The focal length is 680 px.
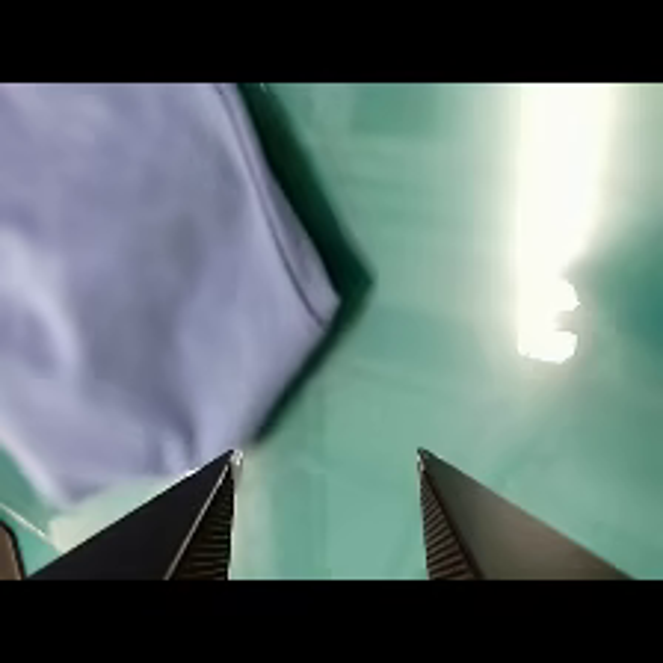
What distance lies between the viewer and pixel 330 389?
0.254 m

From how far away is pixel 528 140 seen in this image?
0.570 ft

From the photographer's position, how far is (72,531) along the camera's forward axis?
18.47 inches

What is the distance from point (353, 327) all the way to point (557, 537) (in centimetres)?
12.7

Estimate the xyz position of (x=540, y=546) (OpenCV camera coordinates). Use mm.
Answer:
(42, 30, 114)

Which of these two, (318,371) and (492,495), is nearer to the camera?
(492,495)

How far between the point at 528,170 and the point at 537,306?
0.037m

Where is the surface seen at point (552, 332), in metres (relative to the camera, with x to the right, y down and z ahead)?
(0.073, -0.010, 0.189)

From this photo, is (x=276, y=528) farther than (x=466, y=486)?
Yes

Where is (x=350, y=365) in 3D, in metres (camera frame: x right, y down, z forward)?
(0.023, -0.001, 0.243)

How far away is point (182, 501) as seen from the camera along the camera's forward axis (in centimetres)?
13.6

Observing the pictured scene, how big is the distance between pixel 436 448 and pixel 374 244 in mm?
72

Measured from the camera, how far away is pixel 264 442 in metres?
0.292

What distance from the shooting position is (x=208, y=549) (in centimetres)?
14.1

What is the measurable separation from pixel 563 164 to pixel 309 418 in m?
0.135

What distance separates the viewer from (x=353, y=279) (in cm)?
22.8

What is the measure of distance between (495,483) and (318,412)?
0.073m

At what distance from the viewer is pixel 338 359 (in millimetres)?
246

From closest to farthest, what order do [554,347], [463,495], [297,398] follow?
[463,495] → [554,347] → [297,398]

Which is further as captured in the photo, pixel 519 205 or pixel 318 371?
pixel 318 371

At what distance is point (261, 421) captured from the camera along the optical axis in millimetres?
286

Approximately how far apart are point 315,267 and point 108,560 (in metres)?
0.142

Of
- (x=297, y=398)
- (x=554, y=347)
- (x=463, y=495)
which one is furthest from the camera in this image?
(x=297, y=398)
